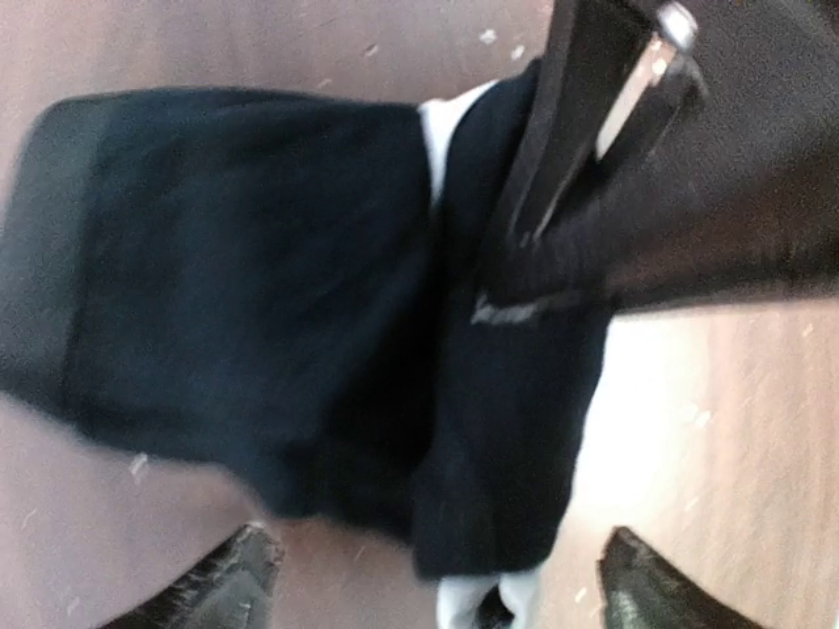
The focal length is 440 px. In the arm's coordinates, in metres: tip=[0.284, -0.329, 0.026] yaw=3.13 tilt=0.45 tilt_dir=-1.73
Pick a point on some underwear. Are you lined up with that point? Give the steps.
Underwear: at (262, 287)
Spot straight below the gripper: (436, 556)
Error right in the picture ≈ -0.038 m
Error up in the picture ≈ 0.061 m
Picture right, in the arm's axes = (cos(yaw), sin(yaw)) = (cos(3.13), sin(3.13)) = (-1.000, 0.012)
Picture up, in the arm's axes = (-sin(yaw), cos(yaw)) = (-0.012, -1.000)
Move = error right * picture right + error up * picture up = -0.038 * (-1.000, 0.012) + 0.061 * (-0.012, -1.000) = (0.037, -0.061) m
New position = tip + move = (0.284, -0.329) + (0.037, -0.061) = (0.321, -0.390) m
Distance to move = sqrt(0.037^2 + (-0.061)^2) = 0.071 m
Lined up (within 0.02 m)? 0.071 >= 0.02, so no
